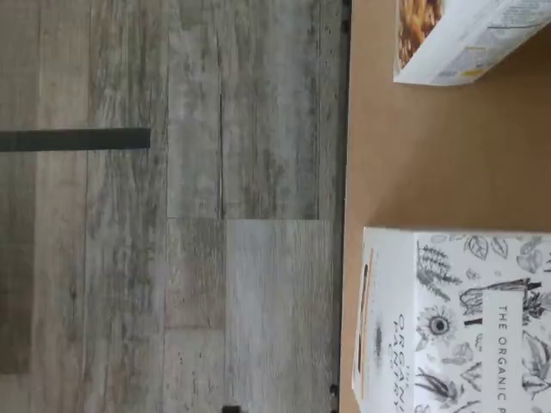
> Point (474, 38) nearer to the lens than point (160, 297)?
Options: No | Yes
Yes
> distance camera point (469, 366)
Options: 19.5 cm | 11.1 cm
19.5 cm
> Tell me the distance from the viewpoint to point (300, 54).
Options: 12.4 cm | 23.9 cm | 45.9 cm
45.9 cm
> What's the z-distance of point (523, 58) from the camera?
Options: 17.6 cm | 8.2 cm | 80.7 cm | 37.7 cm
37.7 cm
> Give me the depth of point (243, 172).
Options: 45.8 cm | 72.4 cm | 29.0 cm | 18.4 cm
45.8 cm
